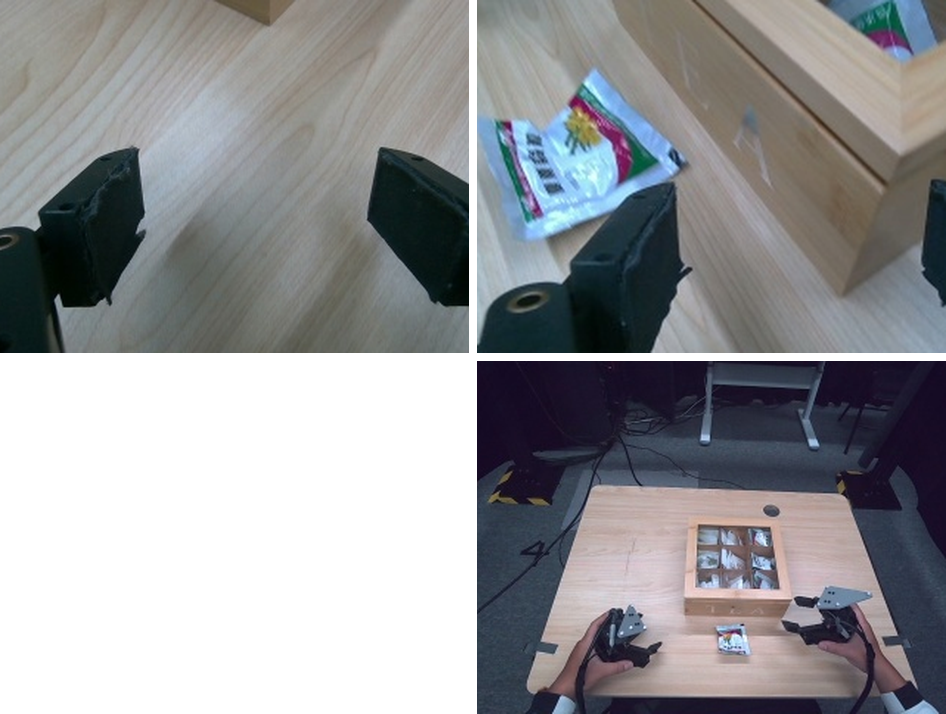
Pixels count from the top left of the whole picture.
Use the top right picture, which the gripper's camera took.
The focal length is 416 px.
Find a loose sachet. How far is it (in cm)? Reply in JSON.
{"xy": [569, 155], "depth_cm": 20.1}
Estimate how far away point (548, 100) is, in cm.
23.0
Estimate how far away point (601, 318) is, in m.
0.065
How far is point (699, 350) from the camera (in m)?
0.152
